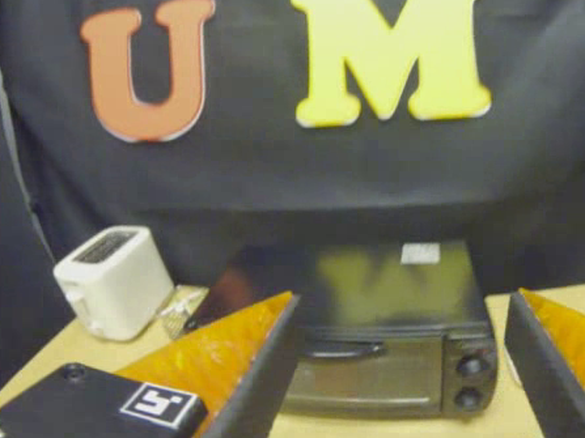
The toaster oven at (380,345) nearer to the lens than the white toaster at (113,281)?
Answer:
yes
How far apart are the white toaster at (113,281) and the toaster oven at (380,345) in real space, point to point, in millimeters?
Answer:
About 465 mm, straight-line.
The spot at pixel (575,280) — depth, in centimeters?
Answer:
Close to 72.2 cm.
